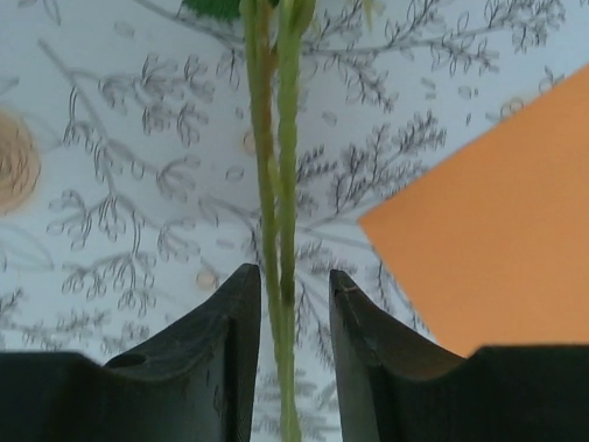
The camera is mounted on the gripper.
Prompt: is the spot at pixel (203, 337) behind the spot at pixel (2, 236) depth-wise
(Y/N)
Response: N

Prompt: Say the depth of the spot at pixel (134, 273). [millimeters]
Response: around 172 mm

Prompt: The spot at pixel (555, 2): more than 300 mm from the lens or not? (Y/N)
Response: N

